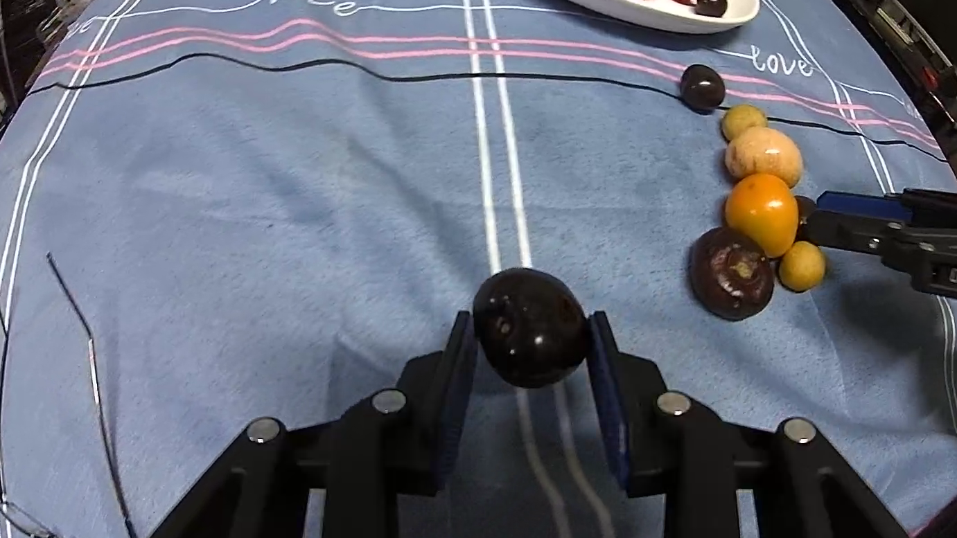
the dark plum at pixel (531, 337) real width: 3 cm
